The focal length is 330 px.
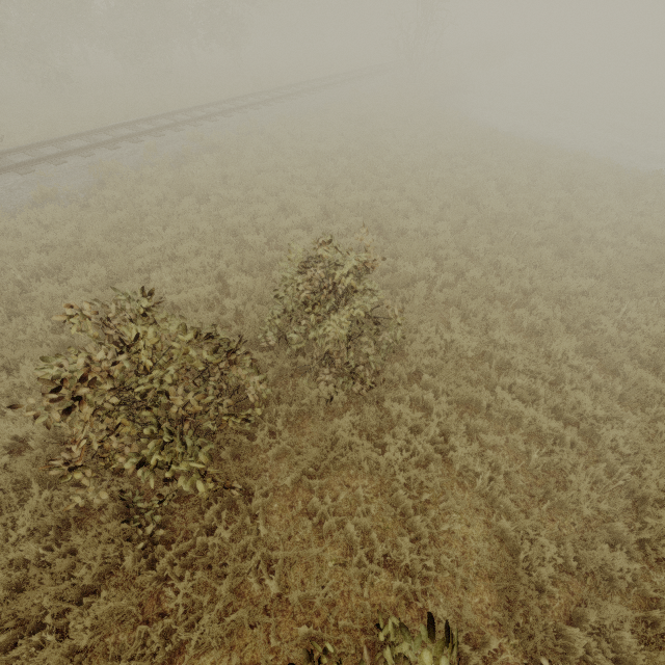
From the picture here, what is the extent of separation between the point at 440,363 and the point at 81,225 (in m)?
10.1

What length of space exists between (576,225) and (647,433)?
6919mm

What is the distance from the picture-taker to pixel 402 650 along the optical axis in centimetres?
338

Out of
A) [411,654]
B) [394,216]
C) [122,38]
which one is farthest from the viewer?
[122,38]

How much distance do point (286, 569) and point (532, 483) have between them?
148 inches

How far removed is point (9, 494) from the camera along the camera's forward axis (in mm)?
4246

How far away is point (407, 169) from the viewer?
13477mm

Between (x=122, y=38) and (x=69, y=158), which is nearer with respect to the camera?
(x=69, y=158)

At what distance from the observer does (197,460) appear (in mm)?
3934

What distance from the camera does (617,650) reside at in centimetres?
362

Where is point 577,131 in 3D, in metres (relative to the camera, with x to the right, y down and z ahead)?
(14.30, -11.75, 19.44)

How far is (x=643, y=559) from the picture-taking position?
4367mm

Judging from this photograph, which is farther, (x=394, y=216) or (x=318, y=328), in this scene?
(x=394, y=216)

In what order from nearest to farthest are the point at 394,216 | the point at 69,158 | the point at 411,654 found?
the point at 411,654 → the point at 394,216 → the point at 69,158

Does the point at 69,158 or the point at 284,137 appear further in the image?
the point at 284,137

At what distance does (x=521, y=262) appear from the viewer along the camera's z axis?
8078 millimetres

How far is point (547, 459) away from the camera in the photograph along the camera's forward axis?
15.5ft

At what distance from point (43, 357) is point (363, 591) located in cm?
425

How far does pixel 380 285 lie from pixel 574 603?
6.10m

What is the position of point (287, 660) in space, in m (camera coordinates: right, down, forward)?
(-0.49, 3.55, 3.60)

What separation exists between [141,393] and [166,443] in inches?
25.4

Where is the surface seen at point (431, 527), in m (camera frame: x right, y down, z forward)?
(1.31, 2.57, 4.39)

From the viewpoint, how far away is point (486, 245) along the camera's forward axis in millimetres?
9305
